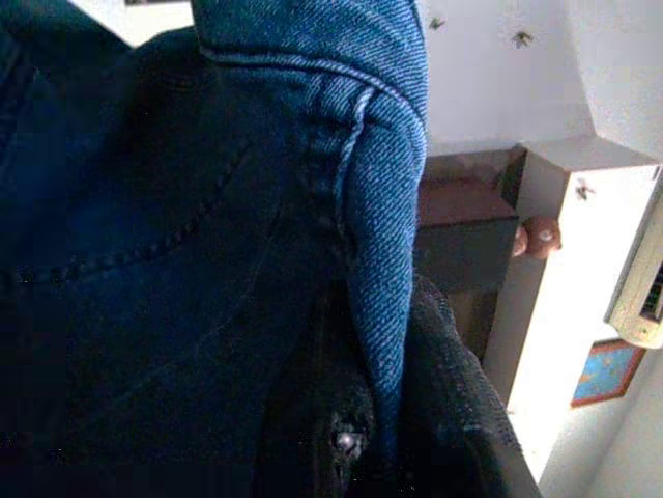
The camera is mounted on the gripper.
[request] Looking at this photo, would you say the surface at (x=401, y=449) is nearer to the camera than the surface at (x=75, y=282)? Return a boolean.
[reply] True
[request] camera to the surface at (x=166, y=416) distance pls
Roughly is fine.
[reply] 11 cm
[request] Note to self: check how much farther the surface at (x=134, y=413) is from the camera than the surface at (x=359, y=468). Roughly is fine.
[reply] 5 cm
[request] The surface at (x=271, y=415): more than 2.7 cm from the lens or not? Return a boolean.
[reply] True
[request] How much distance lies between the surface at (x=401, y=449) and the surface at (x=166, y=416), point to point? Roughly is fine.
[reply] 7 cm
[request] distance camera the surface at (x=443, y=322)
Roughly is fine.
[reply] 7 cm
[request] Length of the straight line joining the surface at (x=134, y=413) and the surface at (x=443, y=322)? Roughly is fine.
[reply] 9 cm
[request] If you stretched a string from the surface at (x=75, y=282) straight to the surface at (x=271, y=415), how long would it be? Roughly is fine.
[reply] 11 cm
